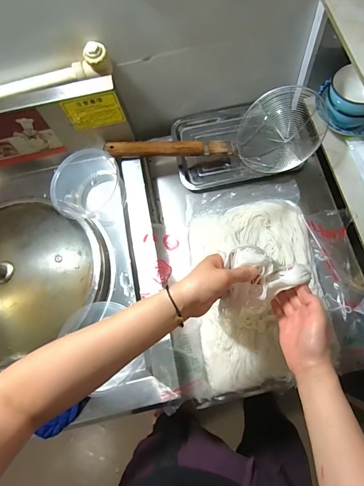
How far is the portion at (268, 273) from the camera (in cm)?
43.7
